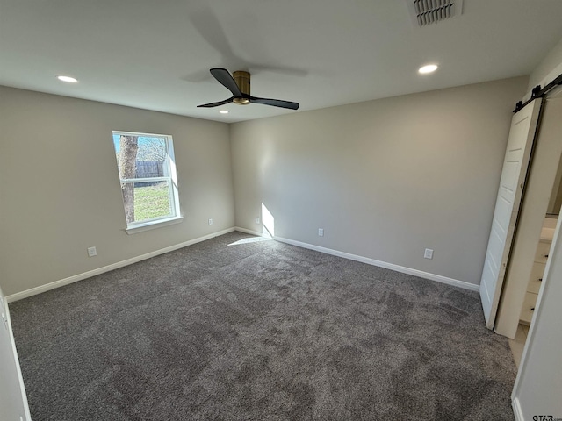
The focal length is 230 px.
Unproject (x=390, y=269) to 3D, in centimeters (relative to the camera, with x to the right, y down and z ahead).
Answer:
(153, 83, 319)

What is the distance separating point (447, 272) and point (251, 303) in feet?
7.88

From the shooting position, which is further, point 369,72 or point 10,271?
point 10,271

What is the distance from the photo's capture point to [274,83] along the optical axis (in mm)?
2311

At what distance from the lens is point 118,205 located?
3295 mm

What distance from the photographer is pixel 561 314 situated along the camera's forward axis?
1.07 metres

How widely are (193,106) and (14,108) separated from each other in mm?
1811

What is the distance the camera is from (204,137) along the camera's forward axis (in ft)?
14.0

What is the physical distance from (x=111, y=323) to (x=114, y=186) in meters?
1.89

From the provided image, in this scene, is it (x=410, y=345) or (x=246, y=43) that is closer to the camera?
(x=246, y=43)

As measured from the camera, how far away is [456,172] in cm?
258

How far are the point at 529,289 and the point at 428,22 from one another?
91.6 inches

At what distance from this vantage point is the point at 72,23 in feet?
4.27

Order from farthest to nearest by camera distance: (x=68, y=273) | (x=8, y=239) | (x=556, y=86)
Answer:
(x=68, y=273)
(x=8, y=239)
(x=556, y=86)

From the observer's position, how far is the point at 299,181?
3.90 meters

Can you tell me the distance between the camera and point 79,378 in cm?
164

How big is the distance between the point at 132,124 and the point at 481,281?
16.1ft

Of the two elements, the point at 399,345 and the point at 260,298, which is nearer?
the point at 399,345

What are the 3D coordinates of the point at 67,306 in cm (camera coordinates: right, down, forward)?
(-232, 104, 248)

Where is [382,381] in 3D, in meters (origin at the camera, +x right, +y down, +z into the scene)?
(0.71, 1.19, 1.59)

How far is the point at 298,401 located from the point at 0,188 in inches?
138

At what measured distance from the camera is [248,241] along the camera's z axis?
4418 mm

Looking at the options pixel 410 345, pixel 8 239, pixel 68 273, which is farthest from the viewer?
pixel 68 273
